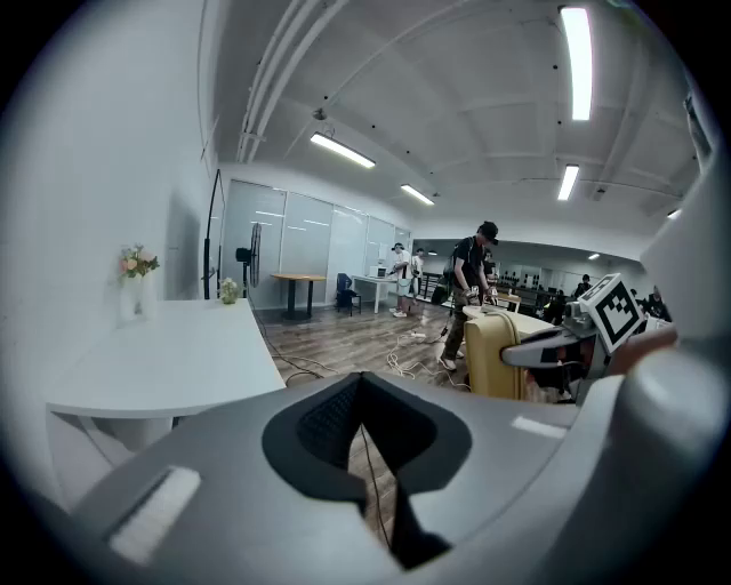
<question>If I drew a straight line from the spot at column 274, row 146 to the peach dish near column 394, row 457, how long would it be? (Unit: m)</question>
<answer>There isn't a peach dish in this view.</answer>
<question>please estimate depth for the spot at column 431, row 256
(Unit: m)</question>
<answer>Maybe 5.73 meters.</answer>
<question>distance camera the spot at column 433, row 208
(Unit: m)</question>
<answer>5.17 meters, roughly.</answer>
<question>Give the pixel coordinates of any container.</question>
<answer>column 493, row 355</answer>
